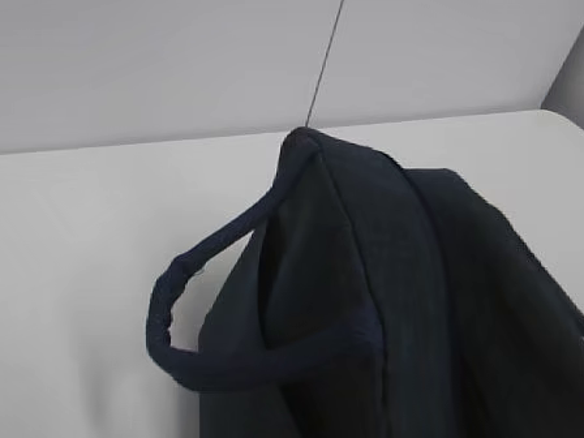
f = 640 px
Question: Pixel 127,205 is how far from the camera (centimeters)? A rough figure will do. Digits only.
Answer: 48

Question: what is distance between pixel 31,273 and pixel 145,400
(Unit: centimeters) A rough figure will do. Digits only.
Answer: 12

Question: For pixel 123,125 and pixel 31,273, how much farther from the camera is the first (centimeters)? A rough figure will do. Digits only.
Answer: 14

Question: distance from camera to pixel 0,231 (centimeters)? A rough figure will do. Digits only.
Answer: 43

Question: Tell me how far into the scene pixel 359,80 sits, measured from the camera. (Unit: centimeters) A rough figure will do. Digits only.
Answer: 65

